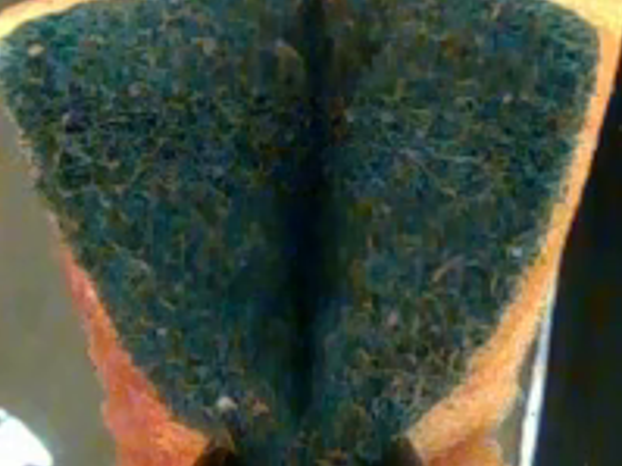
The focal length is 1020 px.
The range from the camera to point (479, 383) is 8.9 cm.
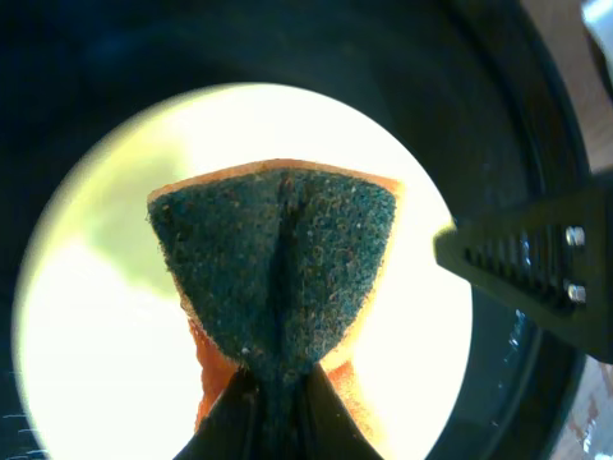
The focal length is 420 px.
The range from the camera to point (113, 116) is 16.3 cm.
